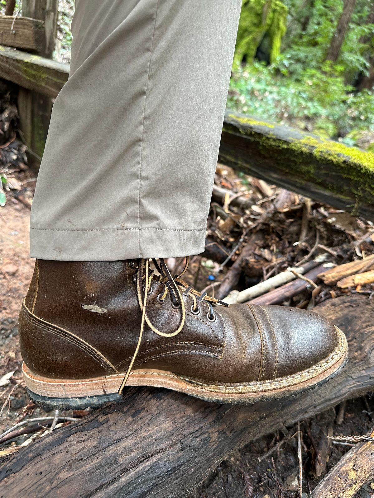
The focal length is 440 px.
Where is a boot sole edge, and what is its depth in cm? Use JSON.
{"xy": [179, 384], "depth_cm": 42.0}
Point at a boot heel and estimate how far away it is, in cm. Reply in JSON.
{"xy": [71, 391], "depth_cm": 40.3}
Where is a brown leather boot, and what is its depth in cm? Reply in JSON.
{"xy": [161, 339], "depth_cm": 40.3}
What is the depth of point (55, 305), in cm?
37.9
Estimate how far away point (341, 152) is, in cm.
61.6
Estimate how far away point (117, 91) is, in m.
0.33
